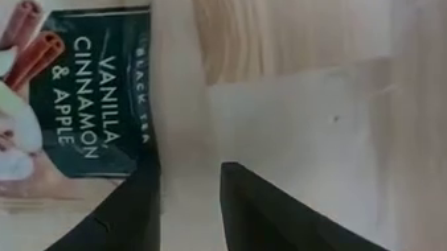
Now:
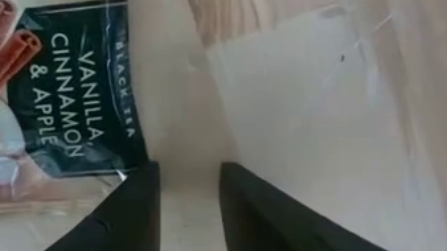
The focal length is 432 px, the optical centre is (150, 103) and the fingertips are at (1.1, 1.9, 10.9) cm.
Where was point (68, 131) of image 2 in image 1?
[84, 132]
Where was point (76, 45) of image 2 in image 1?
[97, 49]
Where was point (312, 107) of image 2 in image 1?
[300, 157]
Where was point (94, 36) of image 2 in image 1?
[116, 42]
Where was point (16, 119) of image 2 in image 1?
[36, 117]
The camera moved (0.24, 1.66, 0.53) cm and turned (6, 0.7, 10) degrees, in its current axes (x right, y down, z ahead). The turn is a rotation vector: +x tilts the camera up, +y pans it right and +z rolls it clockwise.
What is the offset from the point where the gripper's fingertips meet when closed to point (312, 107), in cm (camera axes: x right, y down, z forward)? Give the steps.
In image 1: (300, 157)
Lens distortion: small
Without the rotation = (300, 157) rotated by (-6, -0.7, -10) degrees = (308, 176)
Disparity in y = 176 - 107 = 69 px
Pixels from centre = 176 - 103 = 73 px
Depth = (focal length × move down - pixels from centre × move ahead) / disparity = (432 × 1.66 - 73 × 0.53) / 69 = (717.12 - 38.69) / 69 = 678.43 / 69 = 9.8 cm
Right of the camera = (x - centre x) × depth / focal length = (312 - 150) × 9.8 / 432 = 3.7 cm
Down from the camera = (y - centre y) × depth / focal length = (107 - 103) × 9.8 / 432 = 0.1 cm
Offset = (right, down, depth) - fingertips = (3.7, 0.1, 9.8) - (1.1, 1.9, 10.9) = (2.6, -1.8, -1.1) cm
Is that point where the fingertips would close? no
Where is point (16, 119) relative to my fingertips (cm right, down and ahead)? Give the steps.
In image 1: (36, 117)
Lens distortion: small
Without the rotation = (36, 117) rotated by (-6, -0.7, -10) degrees = (37, 183)
Disparity in y = 183 - 119 = 64 px
Pixels from centre = 183 - 103 = 80 px
Depth = (focal length × move down - pixels from centre × move ahead) / disparity = (432 × 1.66 - 80 × 0.53) / 64 = (717.12 - 42.4) / 64 = 674.72 / 64 = 10.5 cm
Right of the camera = (x - centre x) × depth / focal length = (16 - 150) × 10.5 / 432 = -3.3 cm
Down from the camera = (y - centre y) × depth / focal length = (119 - 103) × 10.5 / 432 = 0.4 cm
Offset = (right, down, depth) - fingertips = (-3.3, 0.4, 10.5) - (1.1, 1.9, 10.9) = (-4.4, -1.5, -0.4) cm
Is that point where the fingertips would close? maybe
